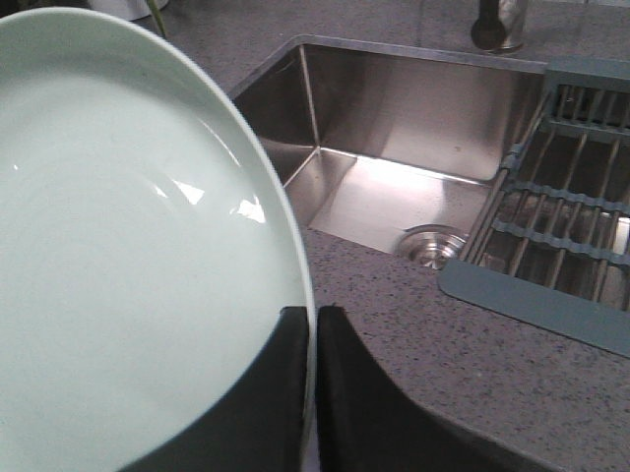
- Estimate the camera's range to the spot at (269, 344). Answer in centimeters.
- 9.6 cm
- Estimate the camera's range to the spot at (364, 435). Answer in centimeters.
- 6.7 cm
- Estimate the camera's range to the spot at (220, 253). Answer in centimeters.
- 16.2 cm
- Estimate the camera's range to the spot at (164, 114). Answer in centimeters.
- 17.2 cm
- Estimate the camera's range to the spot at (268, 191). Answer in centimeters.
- 15.6 cm
